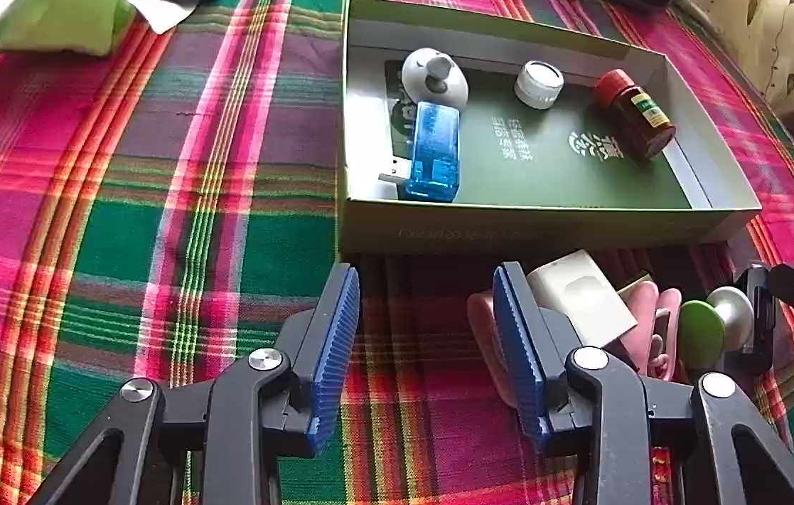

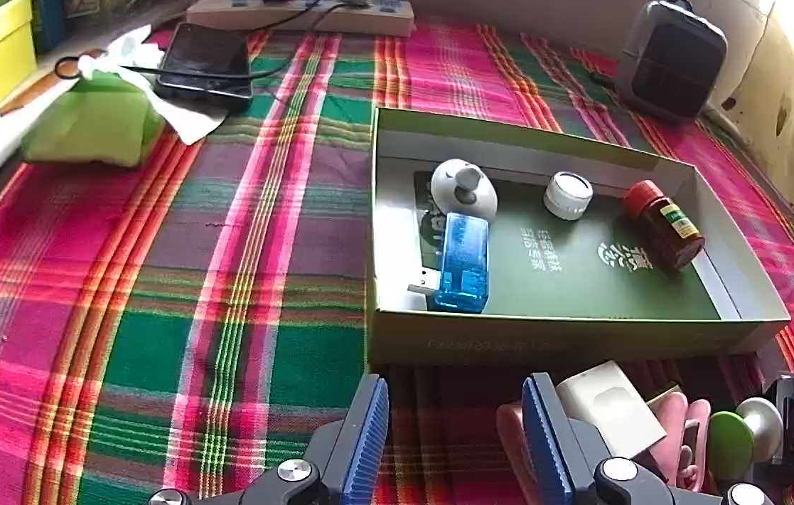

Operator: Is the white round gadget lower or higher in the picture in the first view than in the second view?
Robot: higher
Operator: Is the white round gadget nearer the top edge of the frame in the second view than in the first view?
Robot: no
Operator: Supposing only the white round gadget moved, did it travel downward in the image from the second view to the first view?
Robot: no
